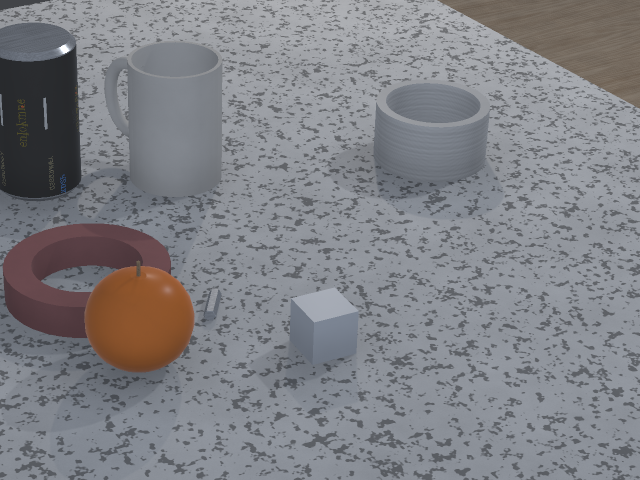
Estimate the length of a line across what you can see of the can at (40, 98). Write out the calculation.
Real size ≈ 13.3 cm
Opposite edges: (40, 200), (41, 23)
Apparent size = √((41 - 40)² + (200 - 23)²) = 177 px
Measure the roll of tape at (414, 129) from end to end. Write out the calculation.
Real size ≈ 8.9 cm
Opposite edges: (375, 127), (487, 134)
Apparent size = √((487 - 375)² + (134 - 127)²) = 112 px
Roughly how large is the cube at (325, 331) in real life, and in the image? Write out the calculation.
Real size ≈ 4.6 cm
Opposite edges: (316, 292), (332, 359)
Apparent size = √((332 - 316)² + (359 - 292)²) = 69 px
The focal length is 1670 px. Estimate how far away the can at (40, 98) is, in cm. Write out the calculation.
Depth = focal length · real size / apparent size = 1670 · 13.3 / 177 = 125.5 cm
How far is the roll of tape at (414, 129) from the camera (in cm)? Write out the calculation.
Depth = focal length · real size / apparent size = 1670 · 8.9 / 112 = 132.7 cm
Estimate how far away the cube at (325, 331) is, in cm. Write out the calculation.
Depth = focal length · real size / apparent size = 1670 · 4.6 / 69 = 111.3 cm
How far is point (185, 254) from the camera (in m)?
1.206
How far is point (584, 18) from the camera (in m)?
3.353
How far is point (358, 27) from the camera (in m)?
1.594
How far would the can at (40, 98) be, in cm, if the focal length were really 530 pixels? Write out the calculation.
Depth = focal length · real size / apparent size = 530 · 13.3 / 177 = 39.8 cm
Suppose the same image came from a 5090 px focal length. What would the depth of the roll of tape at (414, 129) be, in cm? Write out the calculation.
Depth = focal length · real size / apparent size = 5090 · 8.9 / 112 = 404.5 cm
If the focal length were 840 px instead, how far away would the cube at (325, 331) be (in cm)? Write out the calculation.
Depth = focal length · real size / apparent size = 840 · 4.6 / 69 = 56.0 cm
